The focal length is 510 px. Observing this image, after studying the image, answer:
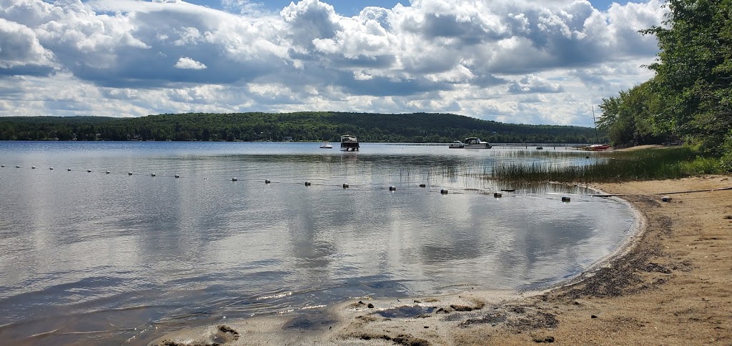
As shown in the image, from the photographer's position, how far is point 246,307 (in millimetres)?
9906

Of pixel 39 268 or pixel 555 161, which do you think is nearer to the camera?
pixel 39 268

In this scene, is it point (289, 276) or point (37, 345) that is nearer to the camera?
point (37, 345)

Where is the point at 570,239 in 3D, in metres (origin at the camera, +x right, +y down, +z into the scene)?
(6.68, 2.19, 16.64)

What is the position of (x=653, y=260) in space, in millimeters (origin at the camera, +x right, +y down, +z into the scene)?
(6844, 2083, 12102)

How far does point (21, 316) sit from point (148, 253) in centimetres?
517

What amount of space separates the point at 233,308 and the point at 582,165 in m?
46.2

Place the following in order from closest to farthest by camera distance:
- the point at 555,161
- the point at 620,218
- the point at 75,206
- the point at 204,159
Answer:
the point at 620,218 → the point at 75,206 → the point at 555,161 → the point at 204,159

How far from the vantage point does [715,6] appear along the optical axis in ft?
94.5

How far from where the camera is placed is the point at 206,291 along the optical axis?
11000 millimetres

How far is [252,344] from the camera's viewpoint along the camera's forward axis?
7777mm

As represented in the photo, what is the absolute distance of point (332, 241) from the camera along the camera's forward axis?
1655 centimetres

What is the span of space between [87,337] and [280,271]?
4.89 metres

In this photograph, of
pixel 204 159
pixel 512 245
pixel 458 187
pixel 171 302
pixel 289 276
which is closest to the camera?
pixel 171 302

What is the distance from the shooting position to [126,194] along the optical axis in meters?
30.7

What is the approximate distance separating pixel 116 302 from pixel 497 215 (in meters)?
15.9

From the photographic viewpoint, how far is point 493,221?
66.7 ft

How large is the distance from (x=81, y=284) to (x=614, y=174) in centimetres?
3459

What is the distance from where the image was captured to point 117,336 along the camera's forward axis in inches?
334

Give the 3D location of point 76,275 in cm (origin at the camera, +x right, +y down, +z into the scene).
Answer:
(-703, 250, 1238)

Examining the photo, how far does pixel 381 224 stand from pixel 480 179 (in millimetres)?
20603

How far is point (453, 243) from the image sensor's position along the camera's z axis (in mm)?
16094

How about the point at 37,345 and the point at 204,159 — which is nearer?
the point at 37,345
